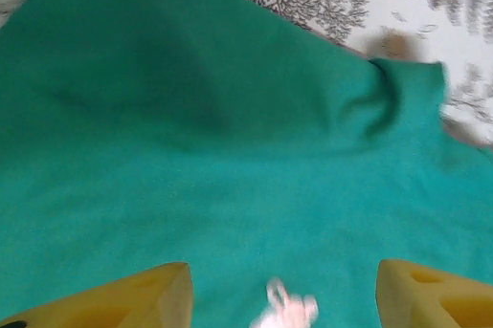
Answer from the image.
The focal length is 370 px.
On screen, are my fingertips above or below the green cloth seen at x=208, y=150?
Below
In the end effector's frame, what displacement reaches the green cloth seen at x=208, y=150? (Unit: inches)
Left by 1.2 inches, up by 0.1 inches, forward by 2.6 inches
